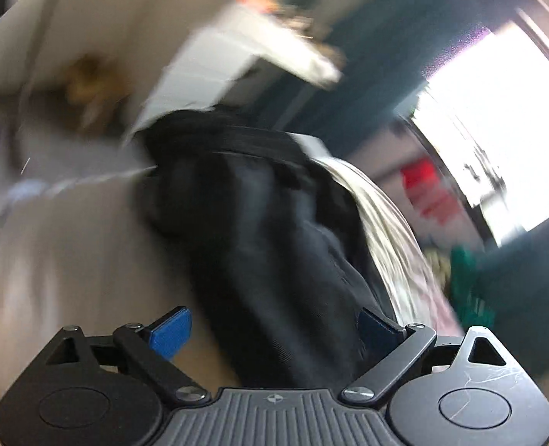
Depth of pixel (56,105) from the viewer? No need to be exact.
Approximately 1.0 m
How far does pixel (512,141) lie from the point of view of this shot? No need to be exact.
Approximately 1.6 m
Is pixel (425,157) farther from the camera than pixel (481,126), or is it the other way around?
Pixel (481,126)
